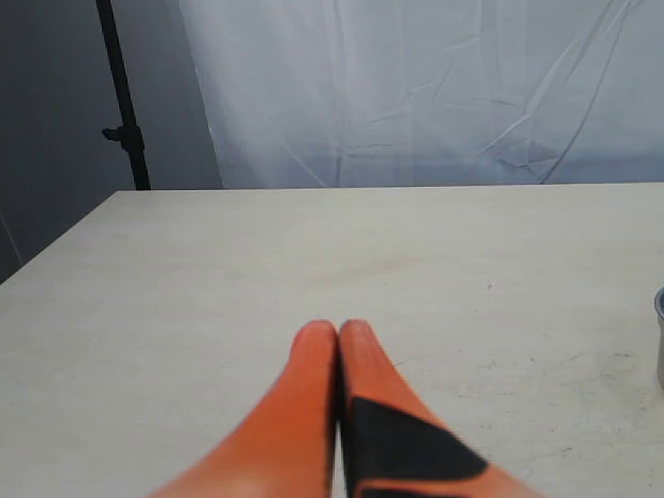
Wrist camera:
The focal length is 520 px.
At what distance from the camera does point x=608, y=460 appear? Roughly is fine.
33cm
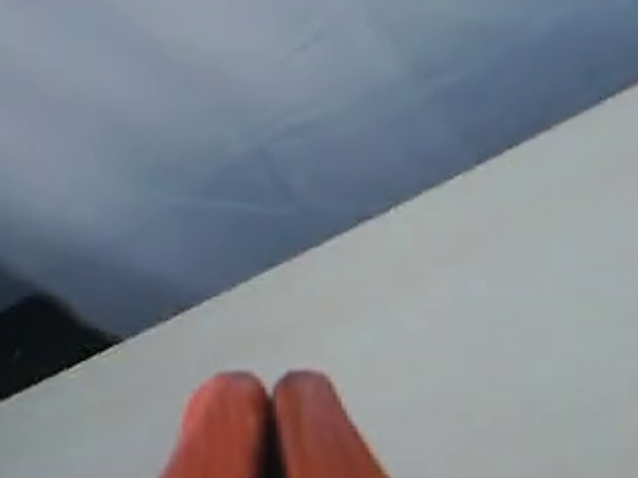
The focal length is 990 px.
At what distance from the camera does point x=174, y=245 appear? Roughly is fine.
64cm
